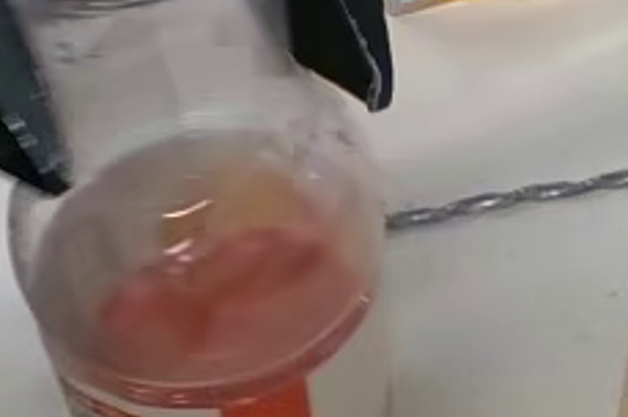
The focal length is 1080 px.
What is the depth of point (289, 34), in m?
0.177
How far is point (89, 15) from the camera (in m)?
0.130
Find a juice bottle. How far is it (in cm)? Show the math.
Pixel: (201, 272)
Edge pixels: (13, 234), (358, 144)
Size in pixels = √((358 − 13)² + (234 − 144)²) = 357 px
True size ≈ 5.5 cm
Distance from the camera = focal length × true size / size in pixels = 1080 × 5.5 / 357 = 16.6 cm
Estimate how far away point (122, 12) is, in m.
0.130
